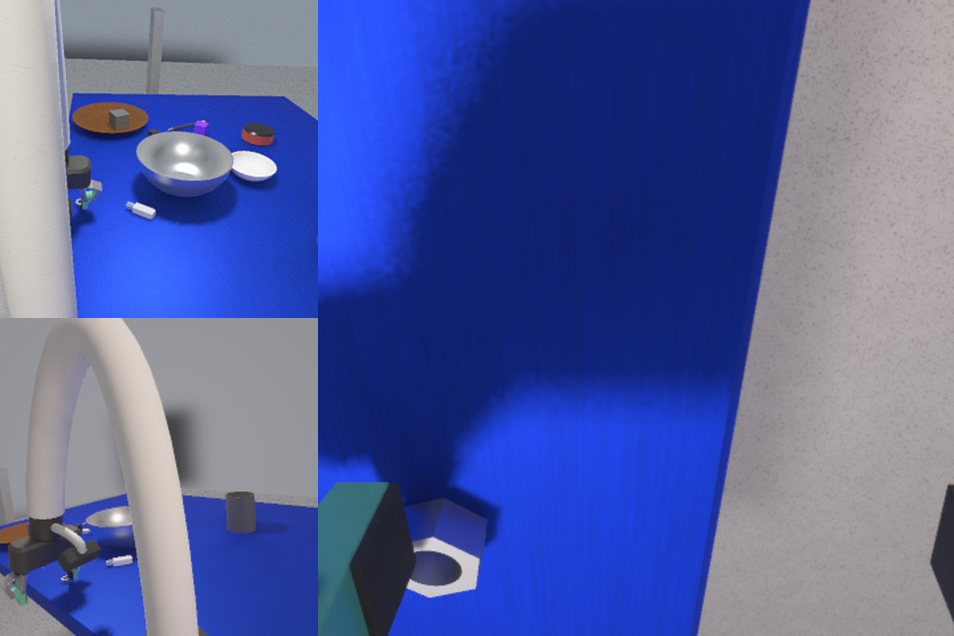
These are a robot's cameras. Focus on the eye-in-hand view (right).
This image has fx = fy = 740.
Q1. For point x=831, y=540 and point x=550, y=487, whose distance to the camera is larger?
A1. point x=831, y=540

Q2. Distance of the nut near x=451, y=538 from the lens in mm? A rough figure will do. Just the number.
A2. 129

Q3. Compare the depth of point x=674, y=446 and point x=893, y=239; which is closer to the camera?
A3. point x=674, y=446

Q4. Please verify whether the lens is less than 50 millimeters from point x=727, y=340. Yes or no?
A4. No.

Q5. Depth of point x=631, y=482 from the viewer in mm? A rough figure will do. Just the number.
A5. 130

